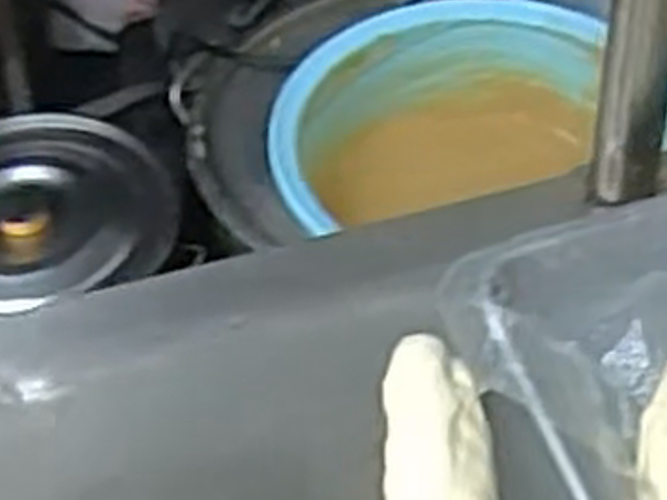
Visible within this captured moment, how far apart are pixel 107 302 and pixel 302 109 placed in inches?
21.10

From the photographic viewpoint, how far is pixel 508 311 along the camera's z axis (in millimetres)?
645

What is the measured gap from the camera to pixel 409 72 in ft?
4.310

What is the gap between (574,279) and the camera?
26.33 inches

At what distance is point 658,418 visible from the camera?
62.1cm

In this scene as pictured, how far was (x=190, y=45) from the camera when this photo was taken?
1548 mm

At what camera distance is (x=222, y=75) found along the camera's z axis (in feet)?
4.858

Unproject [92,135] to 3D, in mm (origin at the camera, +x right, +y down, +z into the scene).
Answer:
(-265, -126, 1516)

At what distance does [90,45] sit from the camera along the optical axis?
6.463ft

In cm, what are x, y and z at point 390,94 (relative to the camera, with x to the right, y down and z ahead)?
(5.6, -15.0, 131.4)

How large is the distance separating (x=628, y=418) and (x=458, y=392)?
0.084m

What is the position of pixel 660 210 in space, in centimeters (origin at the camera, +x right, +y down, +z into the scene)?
(16.6, -2.0, 68.2)

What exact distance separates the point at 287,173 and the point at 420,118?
16.0 cm

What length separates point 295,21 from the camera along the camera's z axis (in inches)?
59.65

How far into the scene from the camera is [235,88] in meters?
1.466
